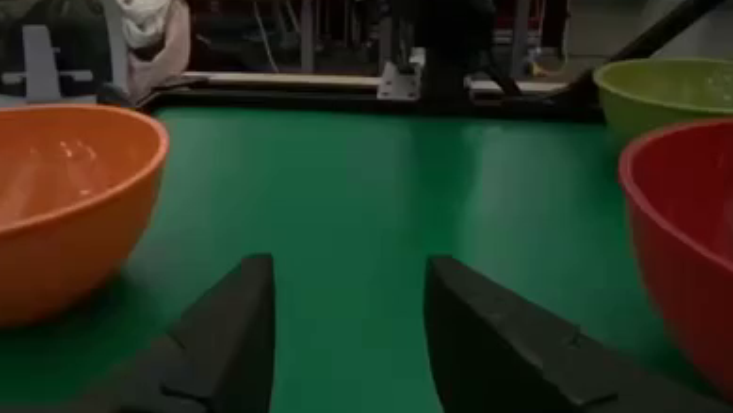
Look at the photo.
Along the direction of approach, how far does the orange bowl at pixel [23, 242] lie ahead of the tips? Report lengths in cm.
18.6 centimeters.
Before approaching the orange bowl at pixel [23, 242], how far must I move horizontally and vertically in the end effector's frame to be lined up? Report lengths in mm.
156 millimeters left, 81 millimeters down.
